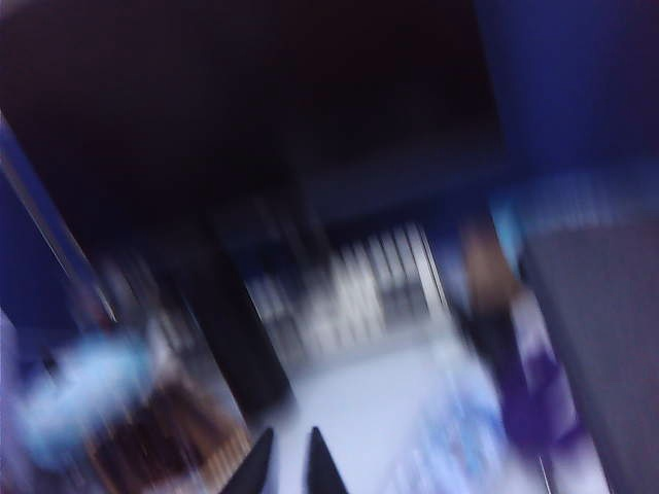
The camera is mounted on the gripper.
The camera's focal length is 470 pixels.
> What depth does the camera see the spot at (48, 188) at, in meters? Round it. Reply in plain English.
The spot at (48, 188) lies at roughly 0.67 meters from the camera.
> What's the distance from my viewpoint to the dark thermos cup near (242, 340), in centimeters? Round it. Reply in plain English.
The z-distance from the camera to the dark thermos cup near (242, 340) is 52 centimeters.
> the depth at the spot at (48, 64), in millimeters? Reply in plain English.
The spot at (48, 64) sits 588 millimeters from the camera.
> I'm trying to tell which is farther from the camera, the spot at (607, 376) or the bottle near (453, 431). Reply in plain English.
Comparing the spot at (607, 376) with the bottle near (453, 431), the object at greater depth is the bottle near (453, 431).
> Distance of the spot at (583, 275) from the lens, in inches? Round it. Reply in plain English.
The estimated depth of the spot at (583, 275) from the camera is 17 inches.
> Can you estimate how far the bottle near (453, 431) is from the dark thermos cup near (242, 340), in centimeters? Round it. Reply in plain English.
As the crow flies, the dark thermos cup near (242, 340) to the bottle near (453, 431) is 24 centimeters.
